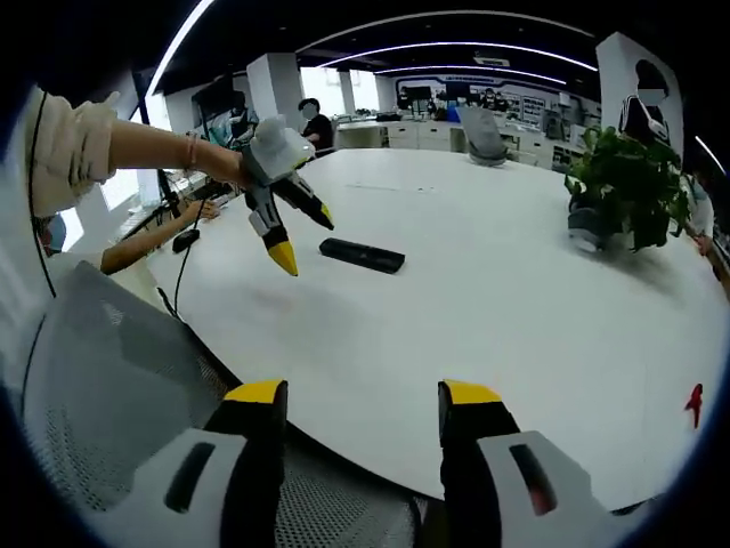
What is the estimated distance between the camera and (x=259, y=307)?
1.105ft

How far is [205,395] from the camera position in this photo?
214 mm

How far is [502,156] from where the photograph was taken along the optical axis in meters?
0.765

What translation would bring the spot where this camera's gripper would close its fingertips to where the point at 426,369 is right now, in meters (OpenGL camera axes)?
(0.055, -0.045, -0.104)

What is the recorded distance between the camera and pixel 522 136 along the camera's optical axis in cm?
177.5

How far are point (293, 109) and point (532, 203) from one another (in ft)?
14.544

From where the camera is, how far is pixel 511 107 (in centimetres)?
322.2

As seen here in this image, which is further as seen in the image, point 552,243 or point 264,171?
point 552,243

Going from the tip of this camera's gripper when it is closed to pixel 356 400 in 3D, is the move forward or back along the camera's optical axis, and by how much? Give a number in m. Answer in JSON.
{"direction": "forward", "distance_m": 0.087}

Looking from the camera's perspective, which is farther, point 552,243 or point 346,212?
point 346,212

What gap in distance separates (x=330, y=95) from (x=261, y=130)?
5.696 m

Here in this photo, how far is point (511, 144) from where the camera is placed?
1.889 metres

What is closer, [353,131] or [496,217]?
[496,217]

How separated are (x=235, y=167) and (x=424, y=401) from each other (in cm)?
35.7

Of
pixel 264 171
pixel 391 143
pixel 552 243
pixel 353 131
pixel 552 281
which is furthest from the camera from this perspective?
pixel 353 131

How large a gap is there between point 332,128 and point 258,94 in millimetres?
2091

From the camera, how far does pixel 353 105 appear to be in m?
4.749

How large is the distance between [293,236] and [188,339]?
0.979 ft

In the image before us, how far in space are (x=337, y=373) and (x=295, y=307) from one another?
125mm

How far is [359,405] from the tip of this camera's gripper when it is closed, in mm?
111

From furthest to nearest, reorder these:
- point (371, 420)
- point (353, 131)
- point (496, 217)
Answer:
point (353, 131)
point (496, 217)
point (371, 420)

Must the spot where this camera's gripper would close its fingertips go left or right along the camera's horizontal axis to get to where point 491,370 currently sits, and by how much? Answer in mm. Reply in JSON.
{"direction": "right", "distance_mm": 124}

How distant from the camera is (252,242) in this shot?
19.82 inches

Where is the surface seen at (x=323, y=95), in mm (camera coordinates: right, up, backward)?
(-877, 3933, -4174)

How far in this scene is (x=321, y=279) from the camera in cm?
37.0

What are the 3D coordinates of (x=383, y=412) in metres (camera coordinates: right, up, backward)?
(0.020, -0.132, -0.200)

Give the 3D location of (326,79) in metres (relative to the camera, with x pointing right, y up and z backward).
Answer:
(-0.821, 4.388, -4.060)
